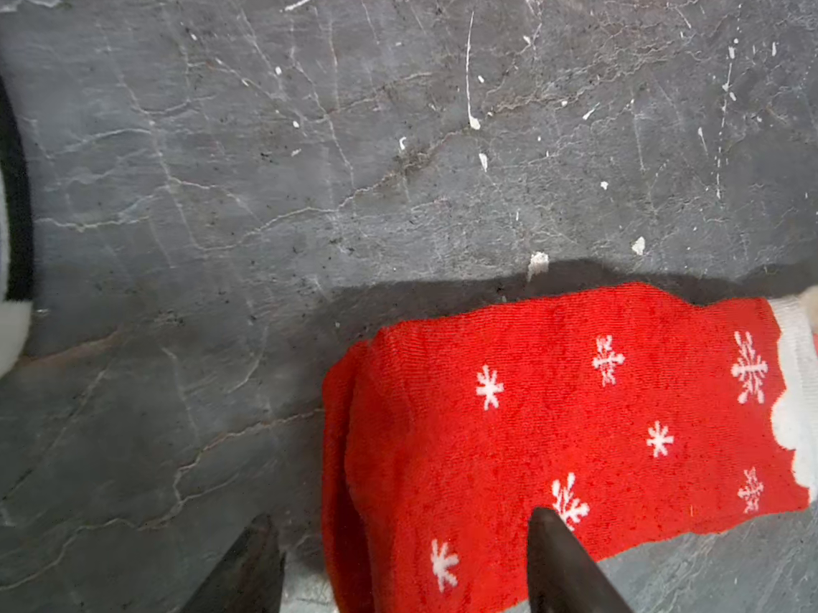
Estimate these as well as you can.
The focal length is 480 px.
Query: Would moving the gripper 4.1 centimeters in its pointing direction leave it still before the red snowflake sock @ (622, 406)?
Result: yes
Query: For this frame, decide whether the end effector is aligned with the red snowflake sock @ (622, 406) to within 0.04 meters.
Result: no
